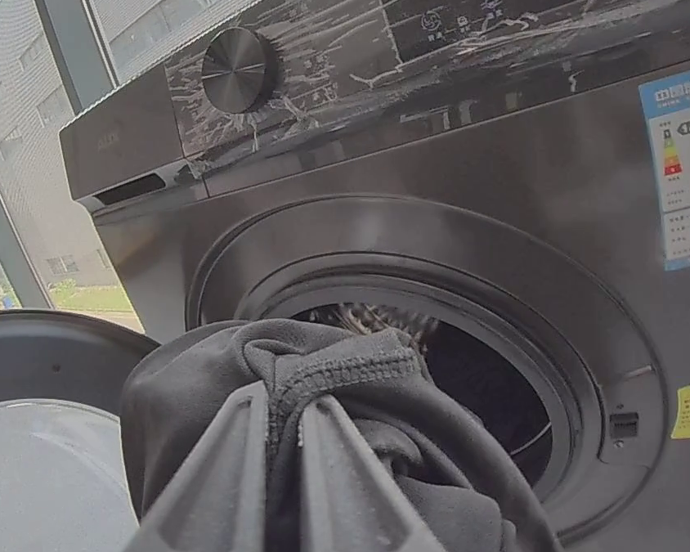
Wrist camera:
Tell me how far into the scene point x=45, y=223 sits, measured from the camera.
=> 1794 mm
How much depth separates point x=164, y=387 from point x=487, y=192?
=> 131 mm
Based on this photo, what's the distance between point x=45, y=223 and the bunched garment located at x=336, y=388?
=> 2260 mm
Distance from camera to point x=467, y=304 minus distance to the bunched garment located at x=336, y=388: what is it?
=> 201 mm
distance from point x=231, y=244 to point x=487, y=192?
=> 215 mm
